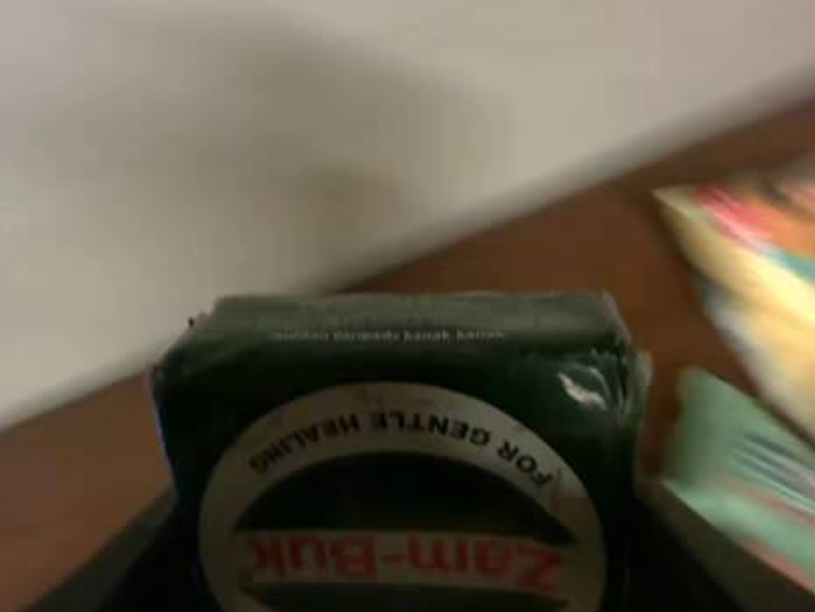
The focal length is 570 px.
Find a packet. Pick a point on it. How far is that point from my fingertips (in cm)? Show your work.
Where the fingertips would meet: pixel (386, 514), depth ≈ 9.5 cm
Packet: pixel (402, 428), depth ≈ 6.9 cm
Ahead = object depth - fingertip depth = 6.9 - 9.5 = -2.6 cm
Right of the fingertips ≈ 0.2 cm
Down from the fingertips ≈ -2.0 cm
Distance = sqrt(ahead^2 + right^2 + down^2) = sqrt((-2.6)^2 + 0.2^2 + (-2.0)^2) = 3.3 cm
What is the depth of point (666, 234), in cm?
34.6
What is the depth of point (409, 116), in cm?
23.9
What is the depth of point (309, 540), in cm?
7.4
